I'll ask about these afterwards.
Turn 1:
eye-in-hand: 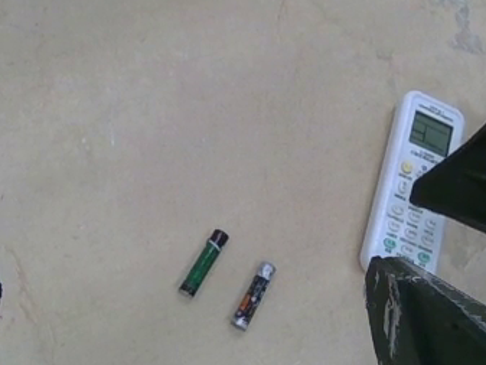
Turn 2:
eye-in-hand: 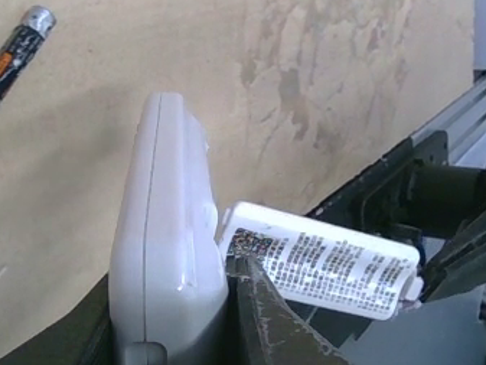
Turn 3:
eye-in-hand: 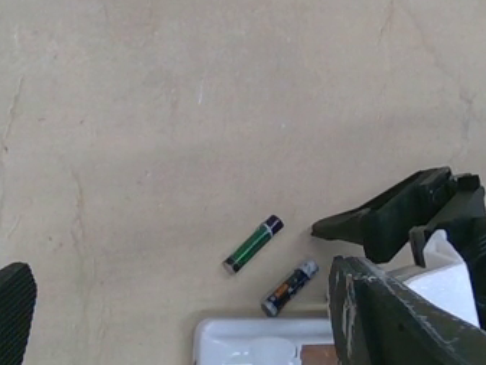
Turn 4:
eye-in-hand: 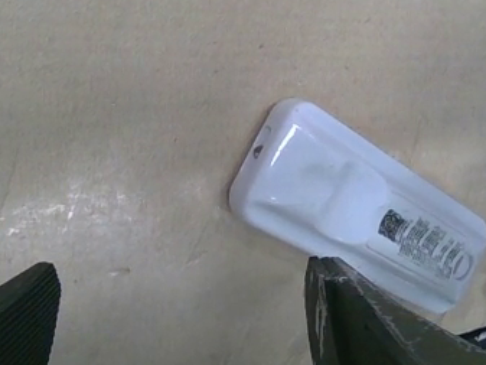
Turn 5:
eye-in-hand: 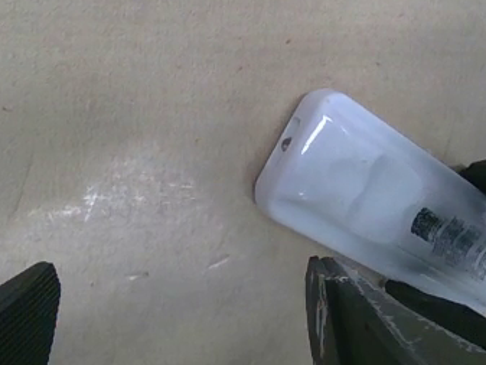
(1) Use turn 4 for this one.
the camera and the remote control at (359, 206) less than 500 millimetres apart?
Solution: yes
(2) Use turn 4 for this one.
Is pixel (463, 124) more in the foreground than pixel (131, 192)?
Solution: no
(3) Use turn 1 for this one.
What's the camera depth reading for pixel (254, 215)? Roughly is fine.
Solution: Maybe 390 millimetres.
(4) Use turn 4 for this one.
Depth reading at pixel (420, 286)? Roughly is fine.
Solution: 268 millimetres, roughly.
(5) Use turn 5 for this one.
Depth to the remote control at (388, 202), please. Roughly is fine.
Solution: Somewhere near 222 millimetres.
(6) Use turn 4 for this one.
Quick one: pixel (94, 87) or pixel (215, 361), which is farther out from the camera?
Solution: That would be pixel (215, 361).
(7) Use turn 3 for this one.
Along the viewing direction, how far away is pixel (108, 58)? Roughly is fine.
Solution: It's 350 millimetres away.
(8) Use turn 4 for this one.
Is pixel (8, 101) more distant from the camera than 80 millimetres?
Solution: yes
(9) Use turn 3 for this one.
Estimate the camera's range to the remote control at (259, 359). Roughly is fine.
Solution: Around 343 millimetres.
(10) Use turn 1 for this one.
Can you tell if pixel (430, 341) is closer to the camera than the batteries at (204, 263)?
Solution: yes
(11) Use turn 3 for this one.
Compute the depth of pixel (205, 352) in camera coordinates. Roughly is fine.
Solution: It's about 337 millimetres away.
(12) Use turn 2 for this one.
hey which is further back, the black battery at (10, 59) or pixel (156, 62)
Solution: The more distant is pixel (156, 62).
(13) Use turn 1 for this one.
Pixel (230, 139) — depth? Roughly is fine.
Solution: Its depth is about 398 millimetres.
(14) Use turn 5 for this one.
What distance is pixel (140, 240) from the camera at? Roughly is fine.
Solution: Looks like 206 millimetres.
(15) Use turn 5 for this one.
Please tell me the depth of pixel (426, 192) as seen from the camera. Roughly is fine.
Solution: About 230 millimetres from the camera.
